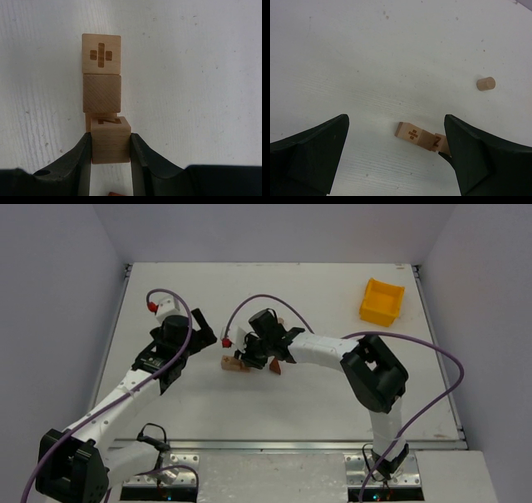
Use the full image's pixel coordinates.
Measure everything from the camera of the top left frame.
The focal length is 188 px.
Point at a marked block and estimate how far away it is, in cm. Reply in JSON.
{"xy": [111, 124], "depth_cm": 13.9}
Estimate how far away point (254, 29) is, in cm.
20.1
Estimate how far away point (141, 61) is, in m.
0.187
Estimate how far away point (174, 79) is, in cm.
19.4
